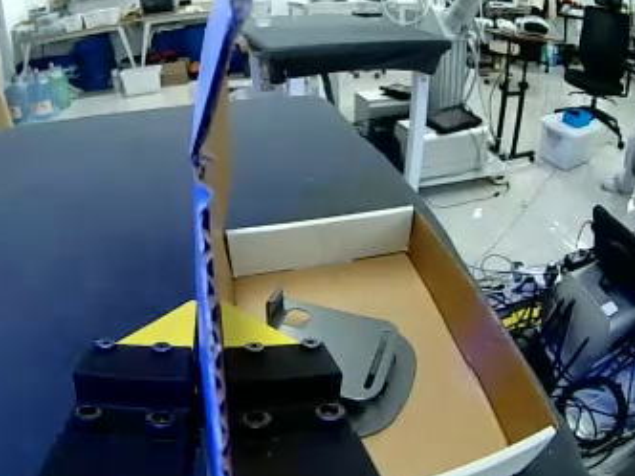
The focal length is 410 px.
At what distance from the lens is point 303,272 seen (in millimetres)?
291

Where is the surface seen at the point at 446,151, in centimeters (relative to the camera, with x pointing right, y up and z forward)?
(60.5, 36.2, 176.6)

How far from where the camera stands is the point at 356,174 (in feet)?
1.375

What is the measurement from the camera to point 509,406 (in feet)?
0.603

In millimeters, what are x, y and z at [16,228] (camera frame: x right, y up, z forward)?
(-291, -3, 318)

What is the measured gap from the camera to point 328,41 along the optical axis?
4.084ft

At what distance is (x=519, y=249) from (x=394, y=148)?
0.791 meters

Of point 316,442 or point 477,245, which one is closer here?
point 316,442

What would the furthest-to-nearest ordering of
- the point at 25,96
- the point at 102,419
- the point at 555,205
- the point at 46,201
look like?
the point at 25,96
the point at 555,205
the point at 46,201
the point at 102,419

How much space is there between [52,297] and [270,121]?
1.311 feet

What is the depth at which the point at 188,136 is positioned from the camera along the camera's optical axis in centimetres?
51.3

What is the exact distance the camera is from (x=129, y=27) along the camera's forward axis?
11.649 ft

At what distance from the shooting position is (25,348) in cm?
20.7

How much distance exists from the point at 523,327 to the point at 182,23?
4223 millimetres

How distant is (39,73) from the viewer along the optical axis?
291.5 centimetres

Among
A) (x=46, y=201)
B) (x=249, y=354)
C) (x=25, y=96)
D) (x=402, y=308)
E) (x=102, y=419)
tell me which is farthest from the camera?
(x=25, y=96)

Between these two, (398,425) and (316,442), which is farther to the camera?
(398,425)

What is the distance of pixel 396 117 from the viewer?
2.062 m

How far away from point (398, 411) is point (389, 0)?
4260 mm

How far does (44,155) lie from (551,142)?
2.512 meters

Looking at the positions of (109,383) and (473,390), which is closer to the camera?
(109,383)

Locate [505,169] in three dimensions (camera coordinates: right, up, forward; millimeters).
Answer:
(1019, 306, 1970)

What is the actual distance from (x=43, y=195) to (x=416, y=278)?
38.8 cm
